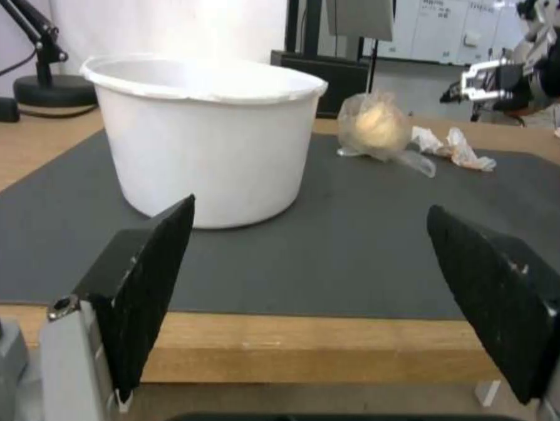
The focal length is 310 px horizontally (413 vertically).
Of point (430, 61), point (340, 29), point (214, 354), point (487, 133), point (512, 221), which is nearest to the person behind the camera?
point (214, 354)

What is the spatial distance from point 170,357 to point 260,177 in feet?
0.395

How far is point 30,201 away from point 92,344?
27.0cm

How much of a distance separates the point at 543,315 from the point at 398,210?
0.264 m

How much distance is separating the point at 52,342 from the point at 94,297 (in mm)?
12

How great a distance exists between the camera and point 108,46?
0.738 metres

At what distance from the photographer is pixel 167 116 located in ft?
0.695

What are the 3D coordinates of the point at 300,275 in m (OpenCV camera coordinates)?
(0.016, 0.037, 0.231)

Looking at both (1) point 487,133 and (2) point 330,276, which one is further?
(1) point 487,133

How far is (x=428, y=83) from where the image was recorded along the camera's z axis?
2954mm

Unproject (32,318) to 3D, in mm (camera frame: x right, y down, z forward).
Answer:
(-143, 47, 176)

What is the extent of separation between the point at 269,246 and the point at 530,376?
0.193m

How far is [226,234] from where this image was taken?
262 mm

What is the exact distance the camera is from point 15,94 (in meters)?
0.532

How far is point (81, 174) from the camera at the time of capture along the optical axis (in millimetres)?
324

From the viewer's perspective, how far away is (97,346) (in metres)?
0.075

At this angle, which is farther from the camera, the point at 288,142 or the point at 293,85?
the point at 293,85

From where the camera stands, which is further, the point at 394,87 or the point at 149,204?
the point at 394,87

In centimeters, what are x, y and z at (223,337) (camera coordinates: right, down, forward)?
(-3.4, 5.7, 18.3)

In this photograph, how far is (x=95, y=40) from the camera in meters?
0.734

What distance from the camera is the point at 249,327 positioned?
189 millimetres

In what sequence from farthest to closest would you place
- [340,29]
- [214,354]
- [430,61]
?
[430,61], [340,29], [214,354]

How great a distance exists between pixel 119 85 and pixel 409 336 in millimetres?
230
